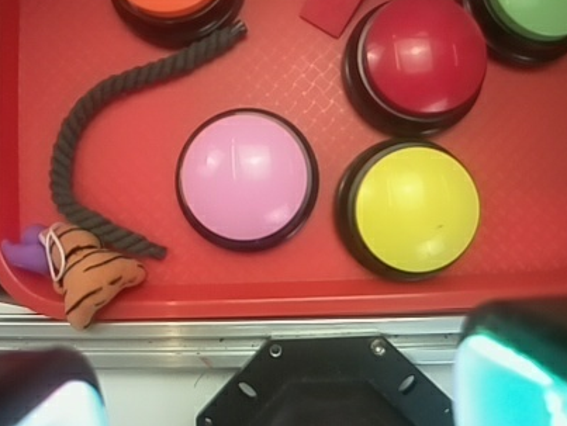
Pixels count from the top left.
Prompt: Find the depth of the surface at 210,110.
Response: 293 millimeters

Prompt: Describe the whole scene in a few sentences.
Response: A red tray holds round domed buttons with black bases in pink, yellow, red, orange and green, along with a curved dark rope and an orange toy with black stripes. Below the tray are a metal rail and a white surface. Black gripper parts with a teal glow show at the bottom of the view.

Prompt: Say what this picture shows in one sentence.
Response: A red tray seen from above holds several colourful domed buttons, a dark twisted rope and a small striped toy.

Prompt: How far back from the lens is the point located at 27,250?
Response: 261 millimeters

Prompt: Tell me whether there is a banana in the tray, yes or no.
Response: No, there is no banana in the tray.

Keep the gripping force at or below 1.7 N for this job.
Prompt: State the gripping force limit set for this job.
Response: 1.7 N

